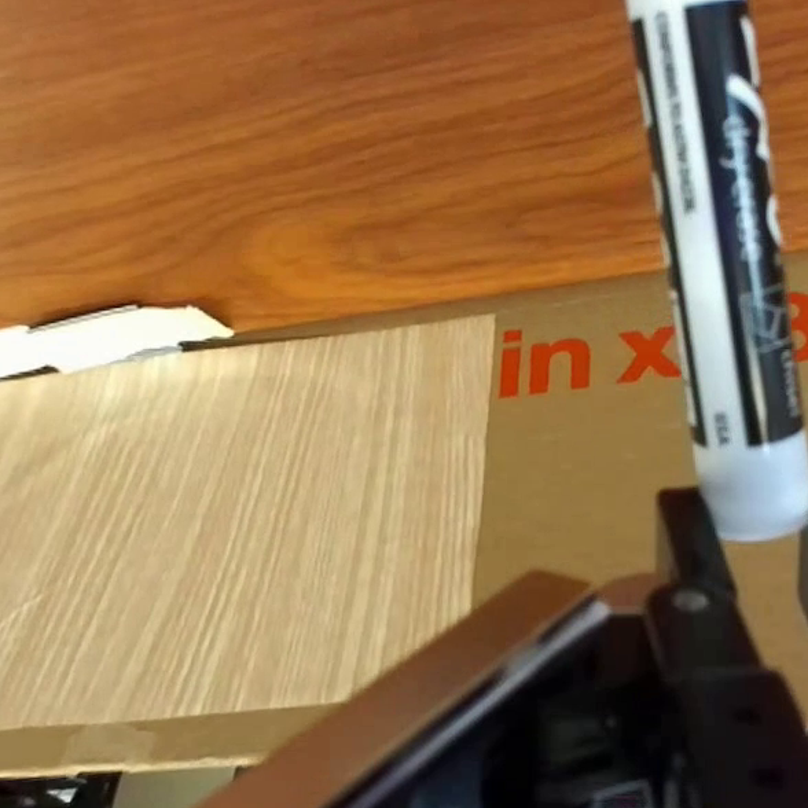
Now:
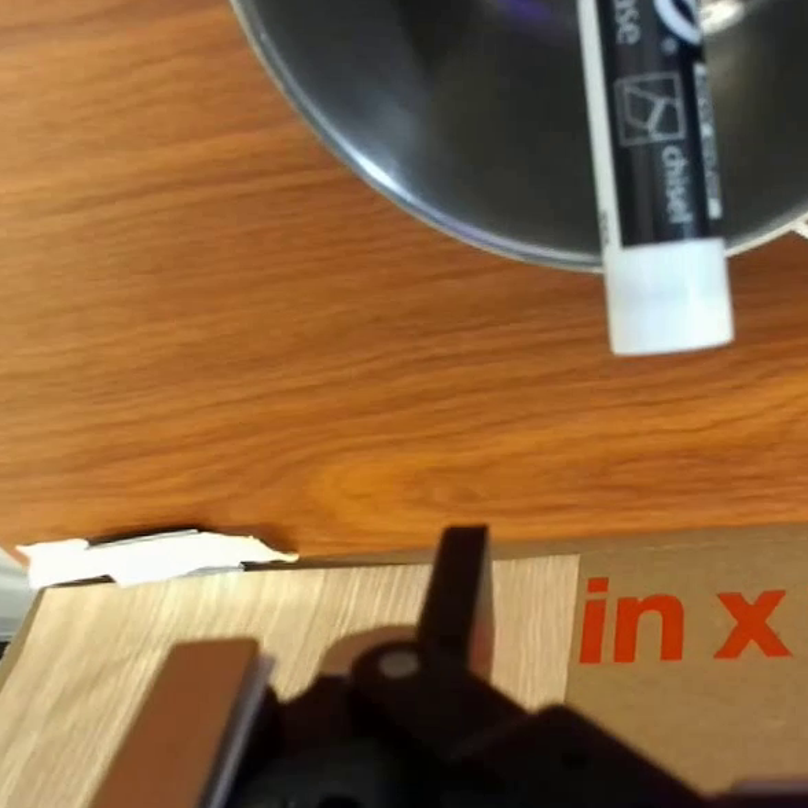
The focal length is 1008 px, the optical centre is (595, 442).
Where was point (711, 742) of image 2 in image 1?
[615, 445]
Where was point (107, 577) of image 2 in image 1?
[49, 368]
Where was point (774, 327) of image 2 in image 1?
hidden
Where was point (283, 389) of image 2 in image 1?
[215, 145]
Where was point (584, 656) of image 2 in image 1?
[503, 391]
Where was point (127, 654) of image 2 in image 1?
[75, 431]
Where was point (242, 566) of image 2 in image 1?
[180, 347]
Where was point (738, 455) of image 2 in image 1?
[632, 198]
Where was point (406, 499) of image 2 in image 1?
[334, 262]
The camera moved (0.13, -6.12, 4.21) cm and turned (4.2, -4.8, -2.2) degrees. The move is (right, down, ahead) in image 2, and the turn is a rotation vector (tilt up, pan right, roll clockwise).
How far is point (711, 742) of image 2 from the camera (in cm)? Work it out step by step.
Same point in image 1: (615, 445)
Lens distortion: small
With the camera's turn undone = (615, 445) rotated by (-4.2, 4.8, 2.2) degrees = (698, 522)
Parallax in y = 522 - 742 = -220 px
Pixels from centre = 522 - 442 = 80 px
Depth = (focal length · move down - pixels from centre · move ahead) / parallax = (1008 · (-6.12) - 80 · 4.21) / (-220) = (-6168.96 - 336.8) / (-220) = -6505.76 / (-220) = 29.6 cm
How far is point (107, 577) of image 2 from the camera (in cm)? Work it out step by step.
Same point in image 1: (49, 368)
Lens distortion: small
With the camera's turn undone = (49, 368) rotated by (-4.2, 4.8, 2.2) degrees = (157, 425)
Parallax in y = 425 - 577 = -152 px
Pixels from centre = 425 - 442 = -17 px
Depth = (focal length · move down - pixels from centre · move ahead) / parallax = (1008 · (-6.12) - (-17) · 4.21) / (-152) = (-6168.96 - (-71.57)) / (-152) = -6097.39 / (-152) = 40.1 cm
